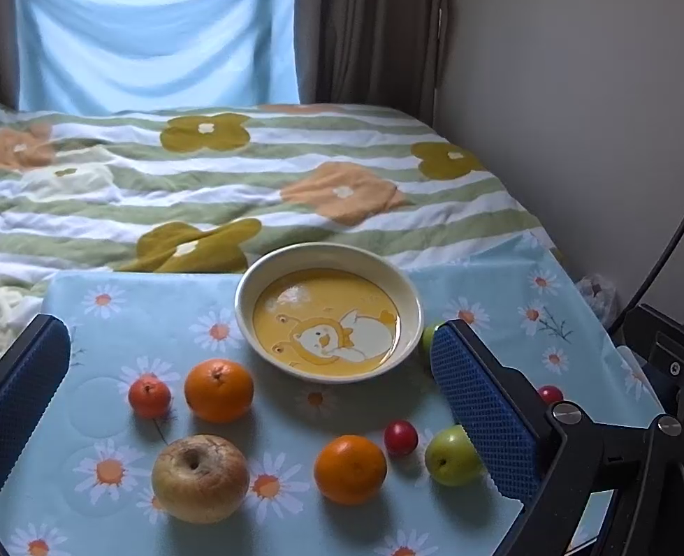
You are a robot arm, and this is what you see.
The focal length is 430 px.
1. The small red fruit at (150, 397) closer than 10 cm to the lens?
no
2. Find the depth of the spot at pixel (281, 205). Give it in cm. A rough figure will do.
95 cm
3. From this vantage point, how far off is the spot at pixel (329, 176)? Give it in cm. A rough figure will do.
106 cm
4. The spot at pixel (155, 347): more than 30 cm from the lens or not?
yes
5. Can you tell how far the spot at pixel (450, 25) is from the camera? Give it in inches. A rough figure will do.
53 in
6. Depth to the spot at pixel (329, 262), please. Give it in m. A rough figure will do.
0.53 m
